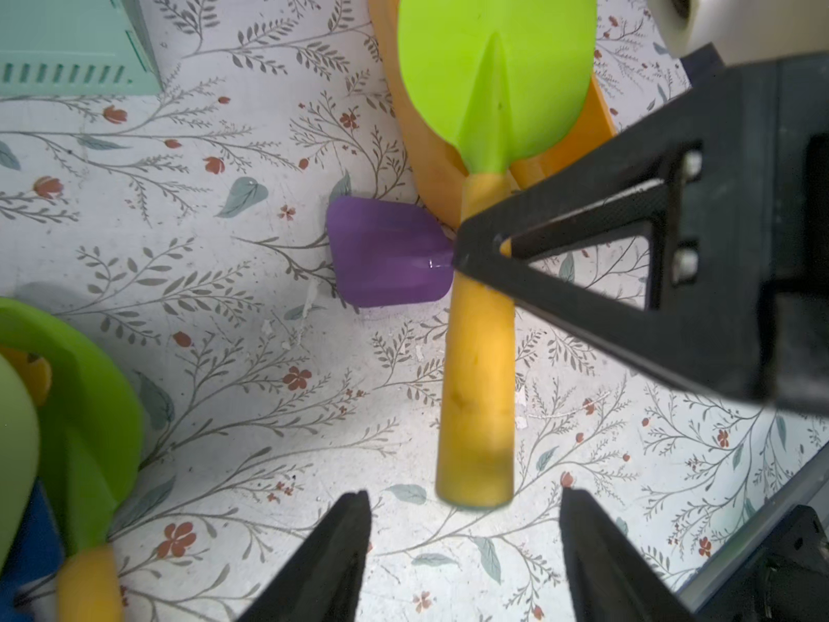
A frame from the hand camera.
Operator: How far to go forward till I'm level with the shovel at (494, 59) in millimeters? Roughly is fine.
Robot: 86 millimetres.
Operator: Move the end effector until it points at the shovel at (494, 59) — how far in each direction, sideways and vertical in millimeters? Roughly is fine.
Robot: 12 millimetres right, 107 millimetres up.
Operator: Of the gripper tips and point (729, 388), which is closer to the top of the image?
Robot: Point (729, 388).
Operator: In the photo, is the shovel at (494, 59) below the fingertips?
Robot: No.
